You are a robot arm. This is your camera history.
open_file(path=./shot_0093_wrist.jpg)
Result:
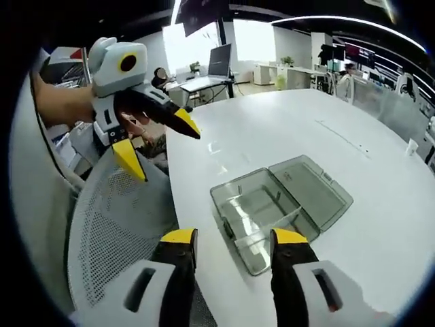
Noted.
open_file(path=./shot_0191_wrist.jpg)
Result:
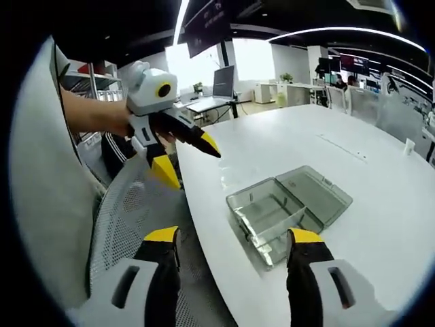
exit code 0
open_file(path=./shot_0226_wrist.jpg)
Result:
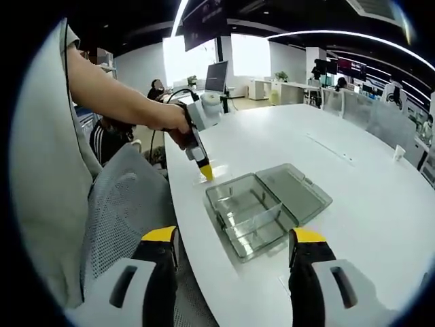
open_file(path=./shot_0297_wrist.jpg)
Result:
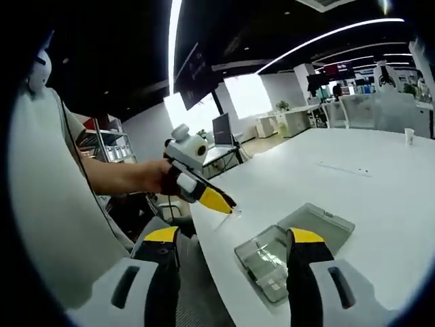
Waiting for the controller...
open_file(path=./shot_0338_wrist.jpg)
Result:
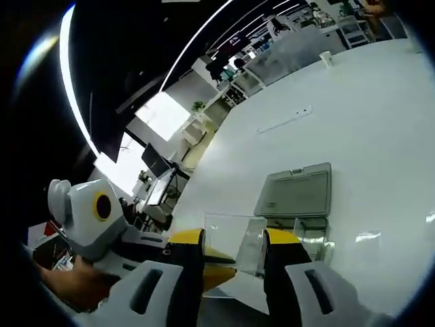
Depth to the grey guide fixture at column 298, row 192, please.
About 10.9 in.
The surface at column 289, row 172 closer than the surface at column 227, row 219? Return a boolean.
False
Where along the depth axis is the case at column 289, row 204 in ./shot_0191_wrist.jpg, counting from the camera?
About 10.7 in.
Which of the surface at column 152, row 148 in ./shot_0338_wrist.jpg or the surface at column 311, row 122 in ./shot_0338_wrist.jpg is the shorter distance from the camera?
The surface at column 311, row 122 in ./shot_0338_wrist.jpg.
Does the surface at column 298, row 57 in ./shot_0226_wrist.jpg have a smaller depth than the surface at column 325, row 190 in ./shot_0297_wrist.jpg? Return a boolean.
False
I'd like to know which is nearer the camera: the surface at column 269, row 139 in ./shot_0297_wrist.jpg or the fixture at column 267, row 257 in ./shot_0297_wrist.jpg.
The fixture at column 267, row 257 in ./shot_0297_wrist.jpg.
